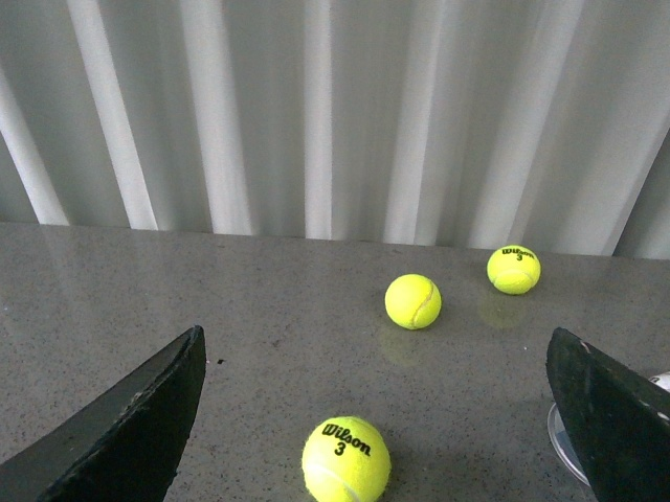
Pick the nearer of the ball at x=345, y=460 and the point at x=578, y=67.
The ball at x=345, y=460.
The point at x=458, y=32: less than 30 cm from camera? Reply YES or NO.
NO.
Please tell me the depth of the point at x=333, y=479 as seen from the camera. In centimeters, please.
29.5 cm.
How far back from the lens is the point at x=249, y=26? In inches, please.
21.0 in.
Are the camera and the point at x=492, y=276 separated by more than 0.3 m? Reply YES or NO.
YES.
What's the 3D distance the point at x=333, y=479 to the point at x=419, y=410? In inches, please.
5.5 in.
